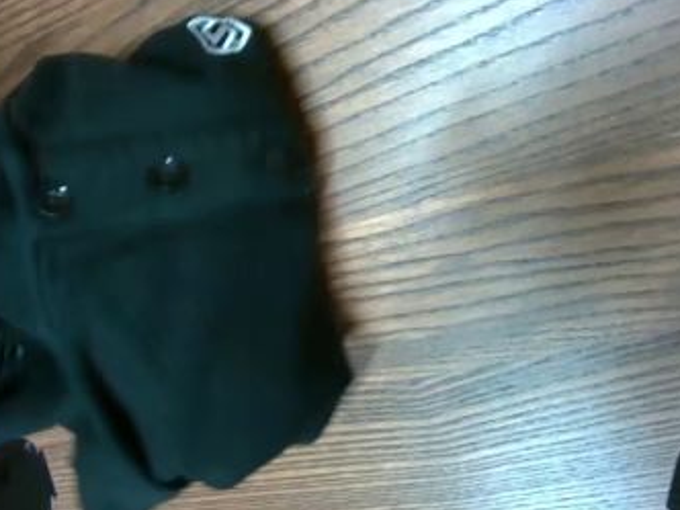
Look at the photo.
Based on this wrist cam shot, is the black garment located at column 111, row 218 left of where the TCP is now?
yes
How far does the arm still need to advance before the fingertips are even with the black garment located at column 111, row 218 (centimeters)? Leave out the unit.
15.8
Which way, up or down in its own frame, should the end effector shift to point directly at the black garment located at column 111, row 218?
down
